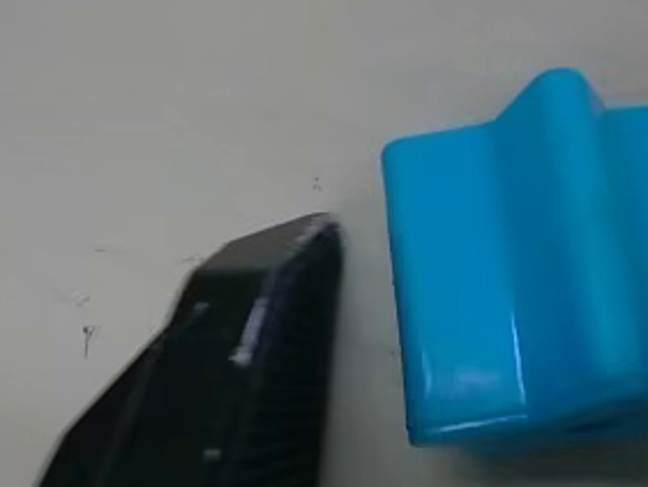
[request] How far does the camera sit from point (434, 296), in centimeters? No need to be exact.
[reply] 8 cm
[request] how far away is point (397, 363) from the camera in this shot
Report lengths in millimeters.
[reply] 96 mm
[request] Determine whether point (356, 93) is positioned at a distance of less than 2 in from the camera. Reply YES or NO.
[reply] NO
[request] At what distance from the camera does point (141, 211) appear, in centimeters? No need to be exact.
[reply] 11 cm
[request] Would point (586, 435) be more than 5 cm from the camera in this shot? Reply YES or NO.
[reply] YES
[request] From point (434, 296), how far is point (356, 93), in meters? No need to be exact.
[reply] 0.03 m
